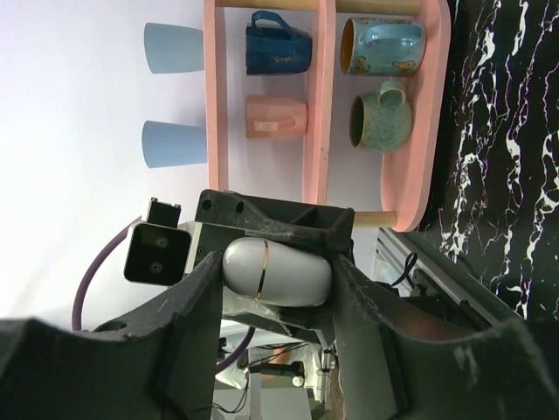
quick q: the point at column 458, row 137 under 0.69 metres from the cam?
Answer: yes
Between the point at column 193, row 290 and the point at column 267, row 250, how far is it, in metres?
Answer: ~0.037 metres
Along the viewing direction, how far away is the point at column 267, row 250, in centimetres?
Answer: It's 12.8 centimetres away.
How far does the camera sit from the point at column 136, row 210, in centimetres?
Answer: That's 76.9 centimetres.
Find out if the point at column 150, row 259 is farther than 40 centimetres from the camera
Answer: no
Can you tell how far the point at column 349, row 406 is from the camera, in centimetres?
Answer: About 10.2 centimetres.
